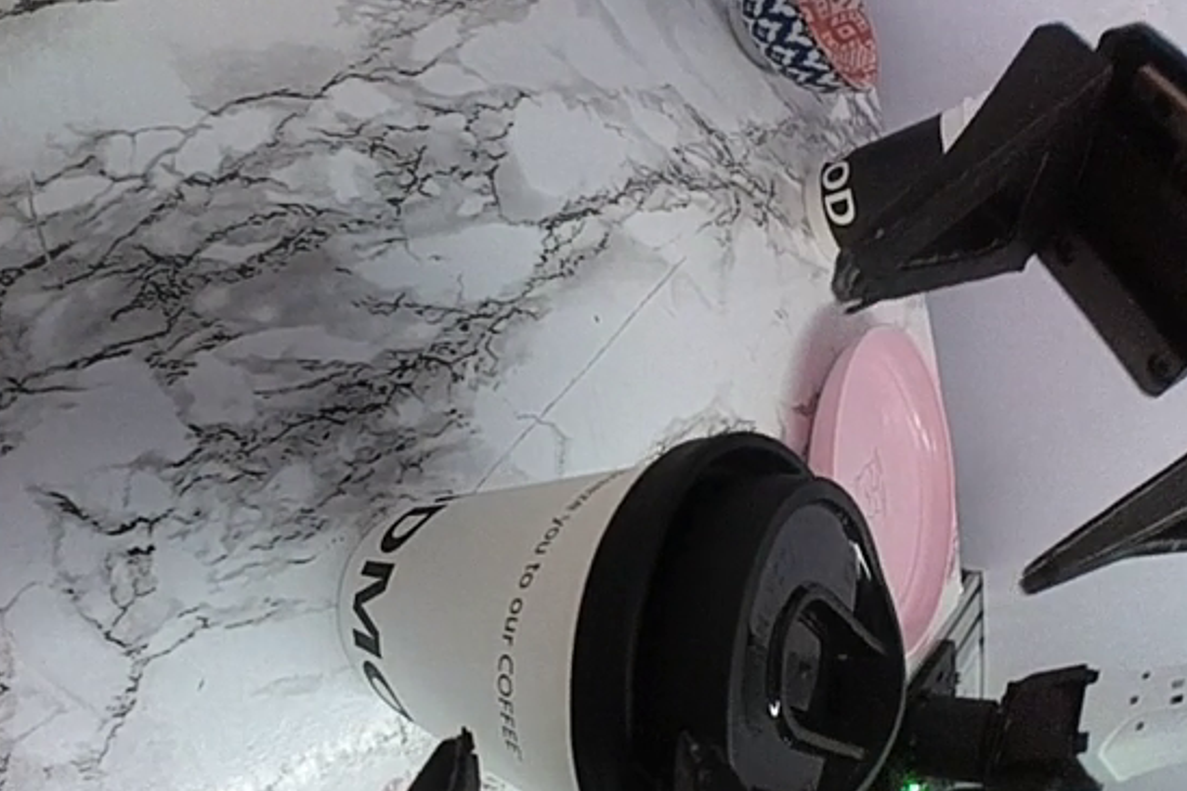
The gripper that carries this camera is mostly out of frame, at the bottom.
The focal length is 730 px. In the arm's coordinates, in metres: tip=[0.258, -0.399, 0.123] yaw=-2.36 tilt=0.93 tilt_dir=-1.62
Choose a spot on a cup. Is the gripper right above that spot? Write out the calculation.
Cup: at (579, 620)
Going straight down, the gripper lands at: (573, 770)
Offset right in the image ≈ 0.007 m
Offset up in the image ≈ 0.020 m
Image right, in the arm's axes = (cos(yaw), sin(yaw)) = (cos(-2.36), sin(-2.36)) = (-0.710, -0.704)
Image up, in the arm's axes = (-sin(yaw), cos(yaw)) = (0.704, -0.710)
Move = offset right · image right + offset up · image up = 0.007 · (-0.710, -0.704) + 0.020 · (0.704, -0.710) = (0.009, -0.019) m
Goal = tip + move = (0.258, -0.399) + (0.009, -0.019) = (0.267, -0.418) m
Length of the move = √(0.009² + (-0.019)²) = 0.021 m
Lined up (within 0.02 m)? 0.021 ≥ 0.02, so no
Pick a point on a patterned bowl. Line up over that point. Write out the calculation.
Patterned bowl: at (800, 20)
Going straight down, the gripper lands at: (573, 770)
Offset right in the image ≈ 0.220 m
Offset up in the image ≈ 0.268 m
Image right, in the arm's axes = (cos(yaw), sin(yaw)) = (cos(-2.36), sin(-2.36)) = (-0.710, -0.704)
Image up, in the arm's axes = (-sin(yaw), cos(yaw)) = (0.704, -0.710)
Move = offset right · image right + offset up · image up = 0.220 · (-0.710, -0.704) + 0.268 · (0.704, -0.710) = (0.032, -0.345) m
Goal = tip + move = (0.258, -0.399) + (0.032, -0.345) = (0.290, -0.744) m
Length of the move = √(0.032² + (-0.345)²) = 0.346 m
Lined up before moving (within 0.02 m)? 0.346 ≥ 0.02, so no
